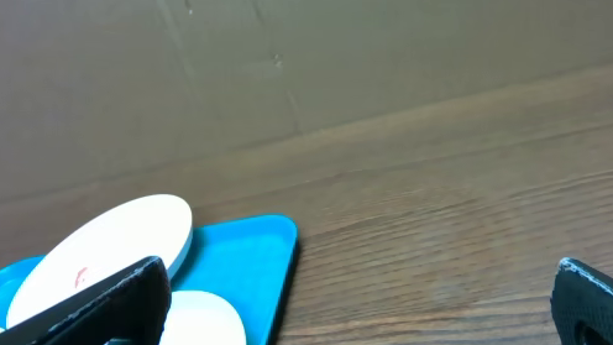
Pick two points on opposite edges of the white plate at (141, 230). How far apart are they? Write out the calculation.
True size: about 19.0 cm
Edges: (27, 277), (191, 226)
Size in pixels = sqrt((191 - 27)^2 + (277 - 226)^2) = 172 px
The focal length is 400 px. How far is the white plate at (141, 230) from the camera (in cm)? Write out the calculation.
Distance from the camera = focal length * true size / size in pixels = 400 * 19.0 / 172 = 44.2 cm
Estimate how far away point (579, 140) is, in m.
0.423
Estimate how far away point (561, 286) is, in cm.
9.1
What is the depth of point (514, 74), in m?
0.595
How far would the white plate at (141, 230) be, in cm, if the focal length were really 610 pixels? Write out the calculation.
Distance from the camera = focal length * true size / size in pixels = 610 * 19.0 / 172 = 67.4 cm
